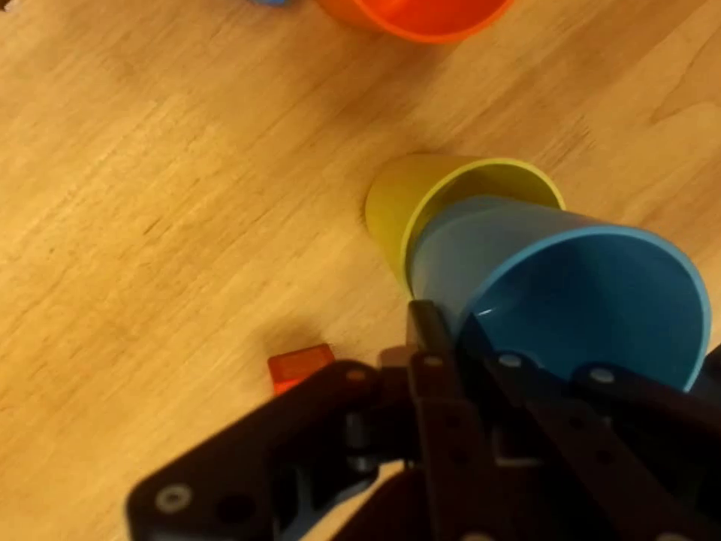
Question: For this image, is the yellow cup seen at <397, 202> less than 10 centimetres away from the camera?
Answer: no

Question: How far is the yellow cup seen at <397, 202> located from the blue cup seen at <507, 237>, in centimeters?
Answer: roughly 8.8 centimetres

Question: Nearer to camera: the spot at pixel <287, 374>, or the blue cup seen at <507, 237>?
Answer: the blue cup seen at <507, 237>

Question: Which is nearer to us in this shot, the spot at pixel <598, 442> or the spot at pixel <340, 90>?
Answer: the spot at pixel <598, 442>

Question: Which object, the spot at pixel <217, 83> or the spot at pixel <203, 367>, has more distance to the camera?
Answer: the spot at pixel <203, 367>

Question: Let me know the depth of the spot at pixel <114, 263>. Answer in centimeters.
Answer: roughly 27.1 centimetres

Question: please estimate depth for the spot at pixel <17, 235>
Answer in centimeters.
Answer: roughly 25.3 centimetres

